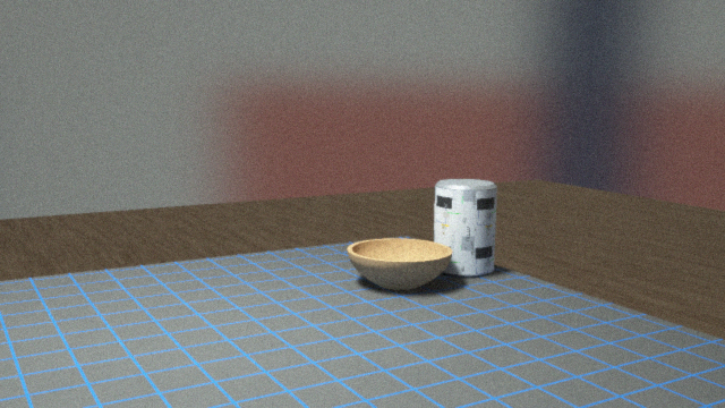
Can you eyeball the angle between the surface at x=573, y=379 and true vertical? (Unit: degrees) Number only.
90
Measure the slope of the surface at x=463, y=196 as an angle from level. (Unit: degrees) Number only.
90
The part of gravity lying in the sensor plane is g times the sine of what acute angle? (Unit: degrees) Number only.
81
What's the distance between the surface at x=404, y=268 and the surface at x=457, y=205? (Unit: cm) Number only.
12.0
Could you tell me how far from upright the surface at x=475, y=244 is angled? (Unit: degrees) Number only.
0
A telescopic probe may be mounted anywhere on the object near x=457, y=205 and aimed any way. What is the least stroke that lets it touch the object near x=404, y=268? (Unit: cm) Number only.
0.6
